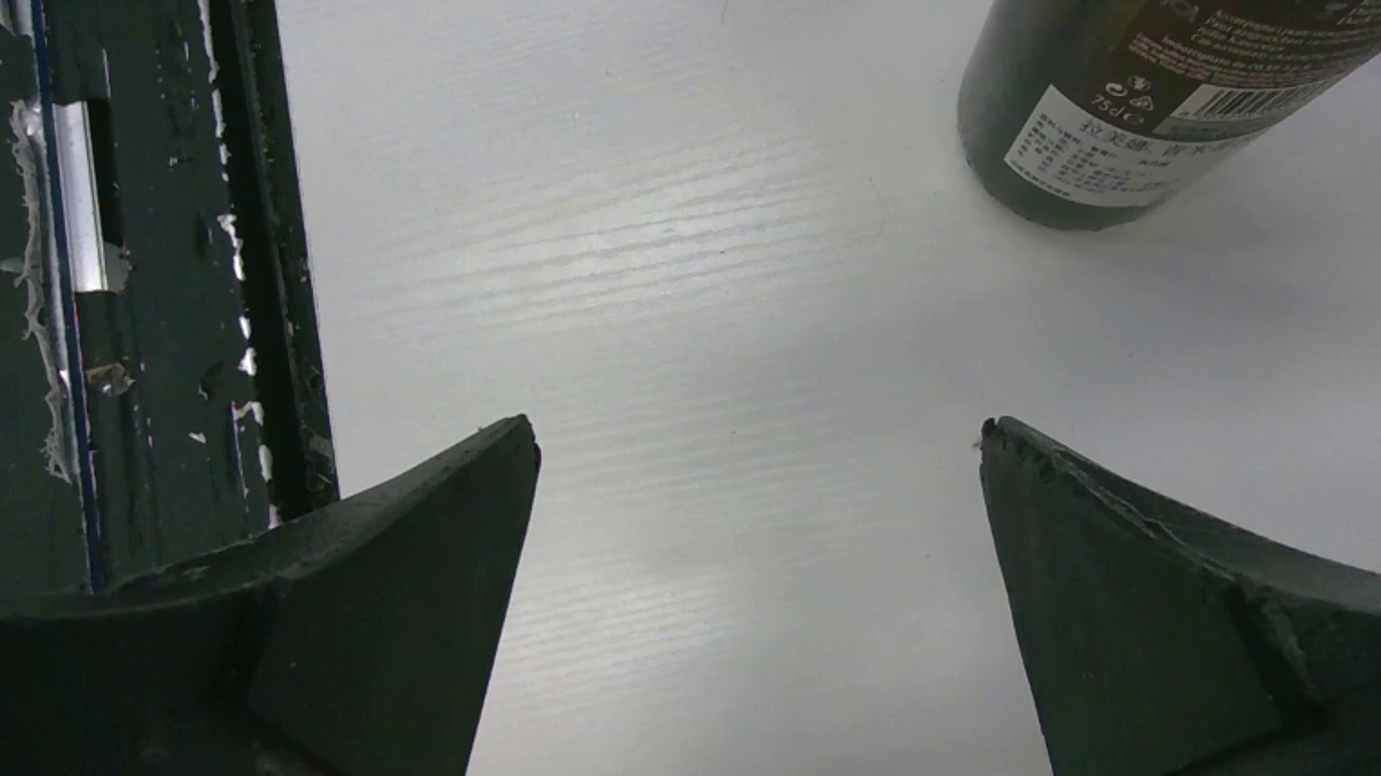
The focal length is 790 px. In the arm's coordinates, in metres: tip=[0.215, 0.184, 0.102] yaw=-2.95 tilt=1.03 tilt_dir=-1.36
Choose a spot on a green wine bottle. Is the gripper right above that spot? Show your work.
Green wine bottle: pixel (1186, 17)
Where the gripper would land: (771, 443)
Gap right in the picture ≈ 0.072 m
Gap up in the picture ≈ 0.067 m
Picture right, in the arm's axes = (cos(yaw), sin(yaw)) = (cos(-2.95), sin(-2.95)) = (-0.982, -0.190)
Picture up, in the arm's axes = (-sin(yaw), cos(yaw)) = (0.190, -0.982)
Move = gap right × picture right + gap up × picture up = 0.072 × (-0.982, -0.190) + 0.067 × (0.190, -0.982) = (-0.058, -0.079) m
Target = tip + move = (0.215, 0.184) + (-0.058, -0.079) = (0.157, 0.105) m
Length of the move = √((-0.058)² + (-0.079)²) = 0.098 m
Lined up (within 0.02 m)? 0.098 ≥ 0.02, so no
